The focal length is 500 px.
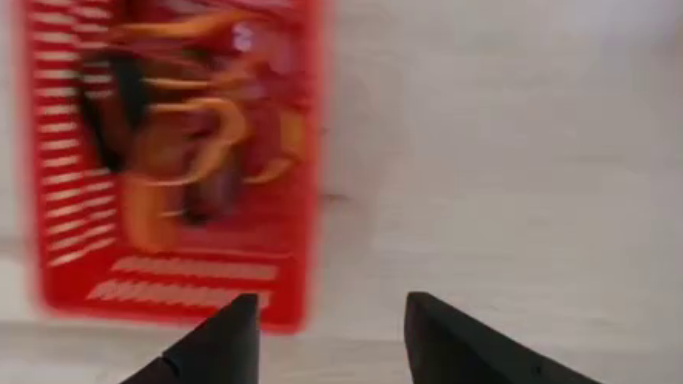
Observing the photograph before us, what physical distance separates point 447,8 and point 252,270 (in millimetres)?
155

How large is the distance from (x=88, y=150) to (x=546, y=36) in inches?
8.41

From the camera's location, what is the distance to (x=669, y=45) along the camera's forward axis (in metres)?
0.245

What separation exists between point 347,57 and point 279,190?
0.070 metres

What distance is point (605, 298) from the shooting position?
262 millimetres

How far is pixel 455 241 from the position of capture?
0.255 meters

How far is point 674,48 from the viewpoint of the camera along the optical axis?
245 mm

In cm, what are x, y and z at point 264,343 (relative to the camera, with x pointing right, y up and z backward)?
(-4.2, -8.2, -26.1)

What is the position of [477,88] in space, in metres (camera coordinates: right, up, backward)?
(0.062, 0.048, -0.245)

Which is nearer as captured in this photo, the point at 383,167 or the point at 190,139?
the point at 190,139

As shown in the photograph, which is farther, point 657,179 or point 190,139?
point 657,179

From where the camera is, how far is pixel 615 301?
26.2 cm

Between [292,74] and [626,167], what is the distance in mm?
164

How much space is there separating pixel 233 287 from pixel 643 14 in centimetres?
22.6

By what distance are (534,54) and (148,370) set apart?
9.02 inches

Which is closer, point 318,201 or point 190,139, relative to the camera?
point 190,139

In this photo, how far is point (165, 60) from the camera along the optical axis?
219mm

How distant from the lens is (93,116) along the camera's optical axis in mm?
209

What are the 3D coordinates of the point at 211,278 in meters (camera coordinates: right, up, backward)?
(-0.066, -0.044, -0.244)

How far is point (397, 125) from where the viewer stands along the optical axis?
0.246 meters

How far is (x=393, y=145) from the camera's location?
0.811 ft
